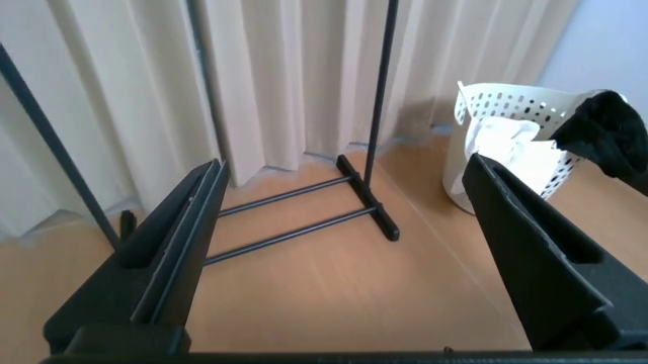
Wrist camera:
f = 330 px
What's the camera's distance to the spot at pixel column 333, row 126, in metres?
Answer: Approximately 1.162 m.
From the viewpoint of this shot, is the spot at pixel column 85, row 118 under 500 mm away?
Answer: Nope.
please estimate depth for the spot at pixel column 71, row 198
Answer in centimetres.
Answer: Approximately 96.7 cm.
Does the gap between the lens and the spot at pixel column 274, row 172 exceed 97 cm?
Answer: Yep.
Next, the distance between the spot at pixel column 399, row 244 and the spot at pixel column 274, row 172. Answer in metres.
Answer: Approximately 0.518 m.
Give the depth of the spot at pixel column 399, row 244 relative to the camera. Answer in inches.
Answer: Approximately 39.7 in.
